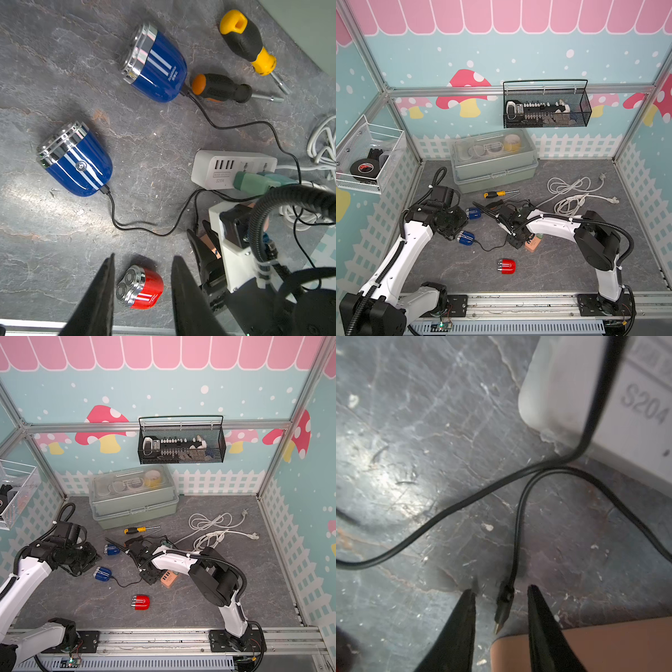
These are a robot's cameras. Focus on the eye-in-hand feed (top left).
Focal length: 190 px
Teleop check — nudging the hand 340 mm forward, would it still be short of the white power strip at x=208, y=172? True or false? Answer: False.
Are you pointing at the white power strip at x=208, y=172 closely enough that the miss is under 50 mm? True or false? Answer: False.
